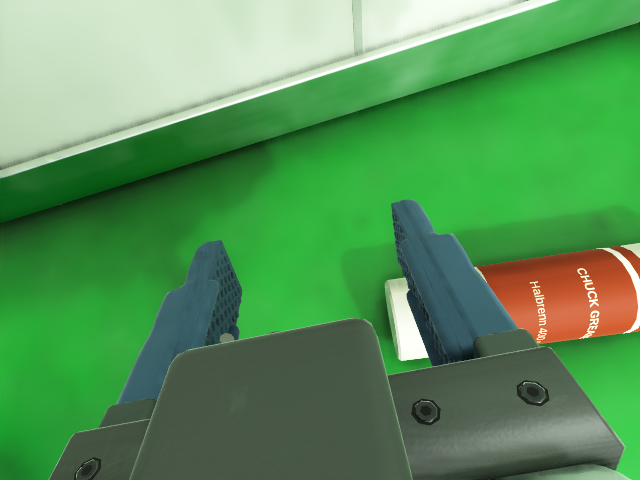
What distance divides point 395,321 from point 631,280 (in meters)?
0.138

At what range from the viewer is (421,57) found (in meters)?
0.295

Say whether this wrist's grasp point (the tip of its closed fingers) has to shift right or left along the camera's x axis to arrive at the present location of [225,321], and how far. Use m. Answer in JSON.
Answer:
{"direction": "left", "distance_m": 0.031}

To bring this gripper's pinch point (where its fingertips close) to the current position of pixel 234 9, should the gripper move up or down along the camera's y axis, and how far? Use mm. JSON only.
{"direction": "up", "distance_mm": 141}

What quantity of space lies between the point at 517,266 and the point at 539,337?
44 millimetres

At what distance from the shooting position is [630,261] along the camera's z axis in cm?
22.6

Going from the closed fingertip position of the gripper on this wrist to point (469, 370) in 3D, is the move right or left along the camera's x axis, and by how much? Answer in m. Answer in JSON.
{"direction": "right", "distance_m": 0.030}

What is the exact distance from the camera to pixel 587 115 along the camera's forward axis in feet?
1.019

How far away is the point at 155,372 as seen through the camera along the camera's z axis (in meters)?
0.097

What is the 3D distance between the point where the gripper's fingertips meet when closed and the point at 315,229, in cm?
15.4

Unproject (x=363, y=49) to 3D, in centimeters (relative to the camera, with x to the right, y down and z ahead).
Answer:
(3.2, -14.2, 28.2)

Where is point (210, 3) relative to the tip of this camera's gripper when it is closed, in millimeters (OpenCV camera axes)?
(-60, -140, 60)

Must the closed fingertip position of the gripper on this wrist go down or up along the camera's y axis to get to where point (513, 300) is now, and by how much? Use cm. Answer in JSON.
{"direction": "down", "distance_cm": 3.2}

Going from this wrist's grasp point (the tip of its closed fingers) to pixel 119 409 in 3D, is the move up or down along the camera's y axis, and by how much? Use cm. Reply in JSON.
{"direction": "down", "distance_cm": 3.6}

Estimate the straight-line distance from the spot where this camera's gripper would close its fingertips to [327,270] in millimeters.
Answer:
144

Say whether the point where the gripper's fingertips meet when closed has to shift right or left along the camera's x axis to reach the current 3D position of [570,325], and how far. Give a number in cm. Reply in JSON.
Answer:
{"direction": "right", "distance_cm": 15.2}

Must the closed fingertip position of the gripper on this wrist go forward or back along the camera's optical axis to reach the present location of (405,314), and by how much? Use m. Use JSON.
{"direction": "forward", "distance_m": 0.073}

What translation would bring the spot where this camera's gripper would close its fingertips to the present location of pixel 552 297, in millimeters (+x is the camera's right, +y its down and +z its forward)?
(140, 30, 65)

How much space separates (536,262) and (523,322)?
42 millimetres

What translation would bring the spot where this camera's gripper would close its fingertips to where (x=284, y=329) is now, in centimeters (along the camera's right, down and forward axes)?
(-2.4, 6.5, 13.4)
